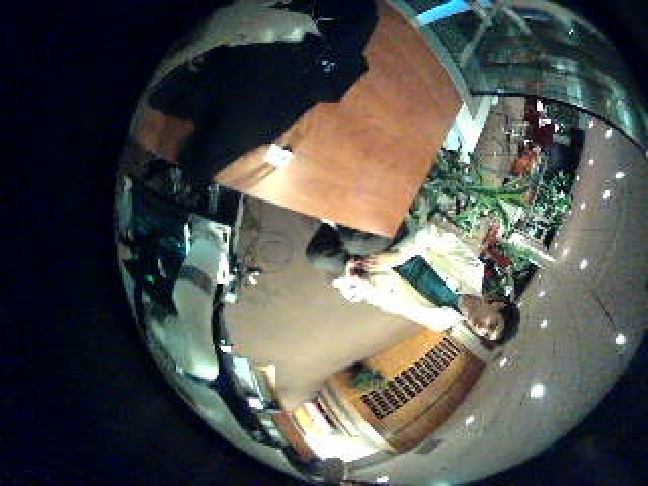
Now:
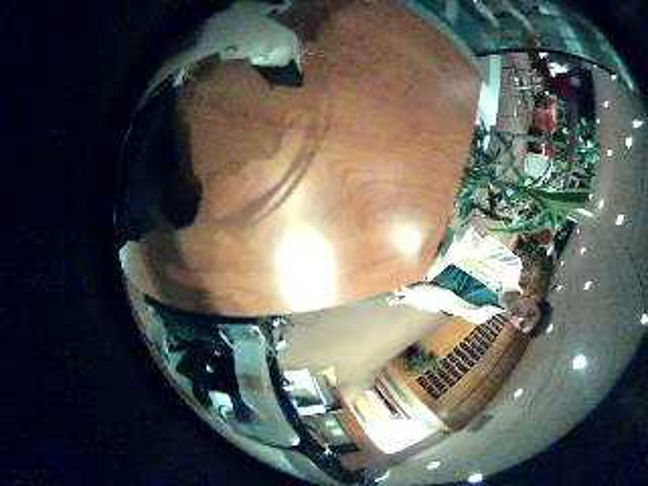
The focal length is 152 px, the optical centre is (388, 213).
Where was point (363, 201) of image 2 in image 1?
[371, 136]
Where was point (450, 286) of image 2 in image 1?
[408, 276]
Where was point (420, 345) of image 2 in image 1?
[367, 363]
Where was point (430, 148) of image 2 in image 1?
[417, 128]
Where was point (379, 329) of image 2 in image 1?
[329, 332]
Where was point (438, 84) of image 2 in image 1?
[432, 94]
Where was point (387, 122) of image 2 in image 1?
[398, 101]
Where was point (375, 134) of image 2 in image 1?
[390, 104]
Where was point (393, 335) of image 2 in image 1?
[342, 343]
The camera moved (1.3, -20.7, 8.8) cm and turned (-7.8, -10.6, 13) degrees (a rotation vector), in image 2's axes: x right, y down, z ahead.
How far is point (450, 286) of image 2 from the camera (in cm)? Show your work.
Same point in image 1: (408, 276)
Lens distortion: too large to triangulate
Depth by eye: about 71.1 cm
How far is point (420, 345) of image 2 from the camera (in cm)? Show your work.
Same point in image 1: (367, 363)
Lens distortion: too large to triangulate
Depth by eye: about 345.7 cm
